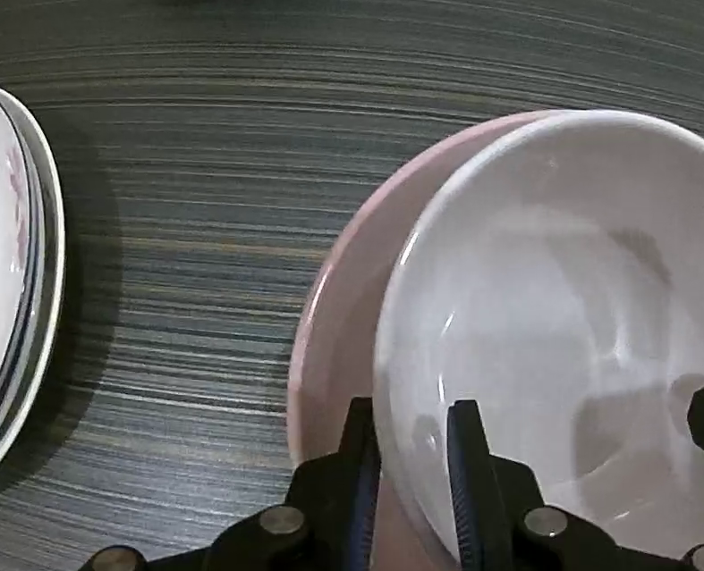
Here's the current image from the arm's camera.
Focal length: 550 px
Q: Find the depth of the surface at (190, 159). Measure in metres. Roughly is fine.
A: Its depth is about 0.21 m.
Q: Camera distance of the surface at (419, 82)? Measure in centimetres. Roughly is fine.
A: It's 22 cm away.
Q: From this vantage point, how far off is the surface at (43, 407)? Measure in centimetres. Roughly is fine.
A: Close to 19 cm.
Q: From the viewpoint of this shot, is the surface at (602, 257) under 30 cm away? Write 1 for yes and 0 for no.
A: 1
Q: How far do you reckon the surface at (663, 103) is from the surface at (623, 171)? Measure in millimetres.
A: Close to 142 mm.
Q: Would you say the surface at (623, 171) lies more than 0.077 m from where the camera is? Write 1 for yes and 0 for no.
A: 1
